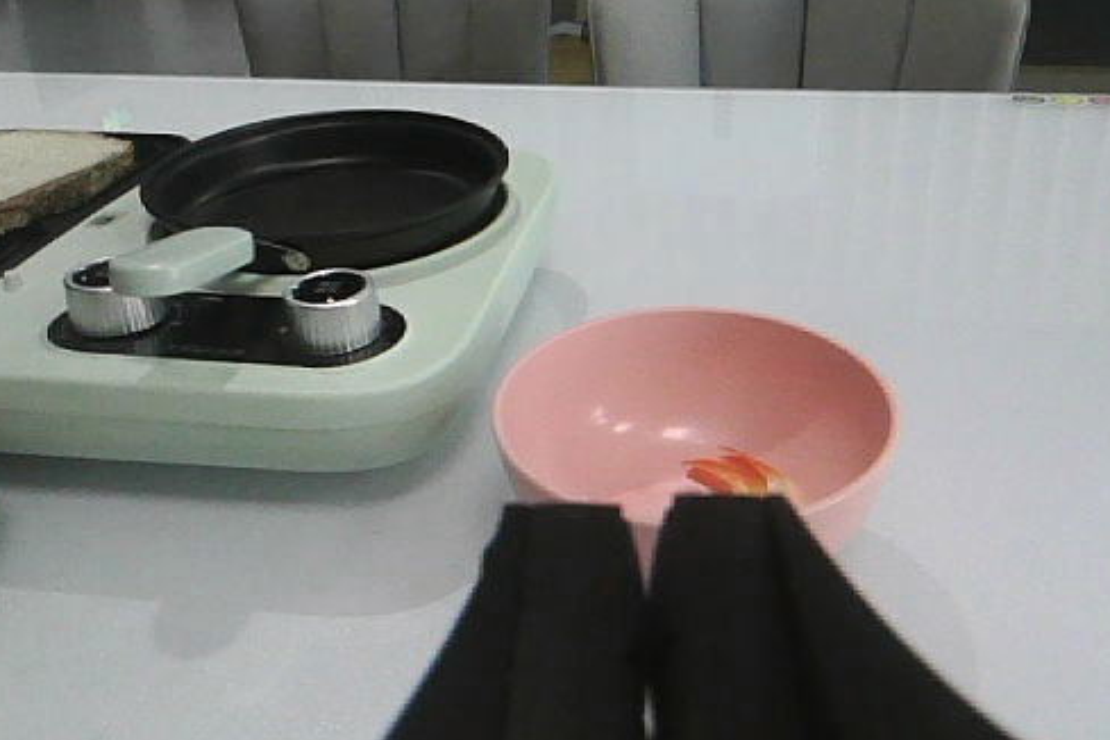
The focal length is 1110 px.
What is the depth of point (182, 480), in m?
0.428
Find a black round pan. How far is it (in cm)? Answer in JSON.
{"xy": [350, 189], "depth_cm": 55.5}
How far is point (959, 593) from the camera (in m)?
0.368
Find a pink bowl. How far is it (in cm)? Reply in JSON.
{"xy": [614, 405], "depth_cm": 41.6}
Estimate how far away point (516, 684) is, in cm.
8.3
